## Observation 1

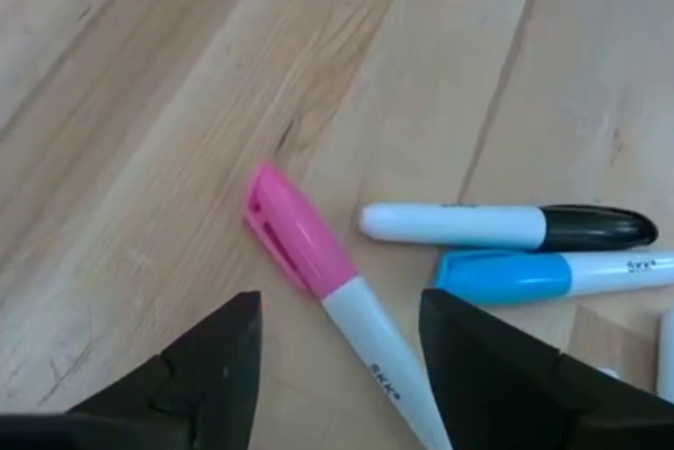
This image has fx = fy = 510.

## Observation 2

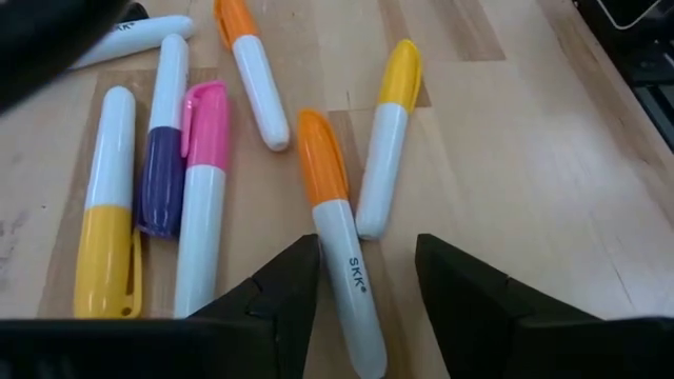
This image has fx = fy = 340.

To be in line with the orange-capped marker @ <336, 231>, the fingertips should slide 1.1 cm left.
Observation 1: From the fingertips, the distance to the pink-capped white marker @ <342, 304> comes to 1.4 cm.
